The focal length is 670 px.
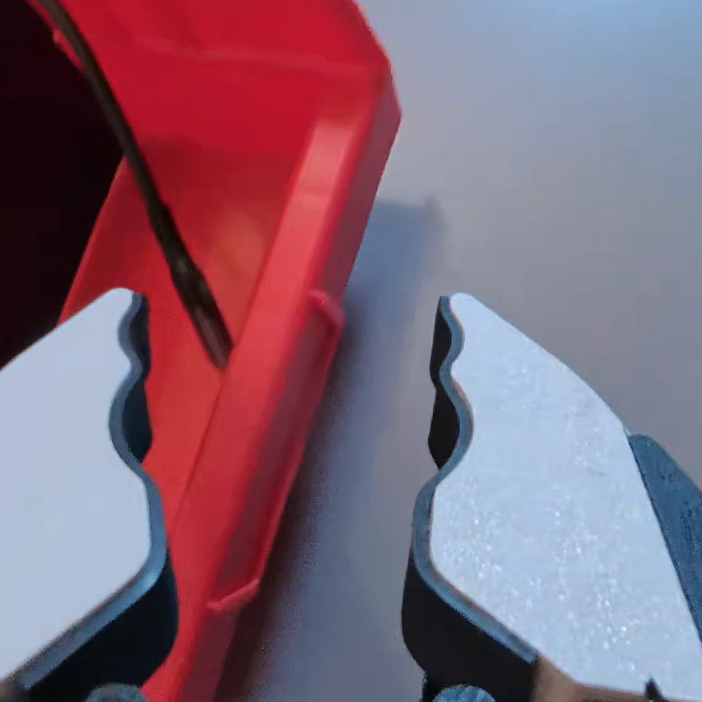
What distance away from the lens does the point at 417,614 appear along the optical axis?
7.6 cm

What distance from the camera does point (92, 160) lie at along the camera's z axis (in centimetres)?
21.2

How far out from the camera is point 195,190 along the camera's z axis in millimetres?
228

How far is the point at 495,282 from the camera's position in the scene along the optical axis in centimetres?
20.6

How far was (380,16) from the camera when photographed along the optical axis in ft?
0.762

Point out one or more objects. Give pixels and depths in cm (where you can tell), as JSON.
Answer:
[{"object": "red plastic bin", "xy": [299, 30], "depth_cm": 16.0}, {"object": "black usb cable", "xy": [117, 134]}]

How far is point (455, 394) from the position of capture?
10.1cm

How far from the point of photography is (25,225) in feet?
0.639
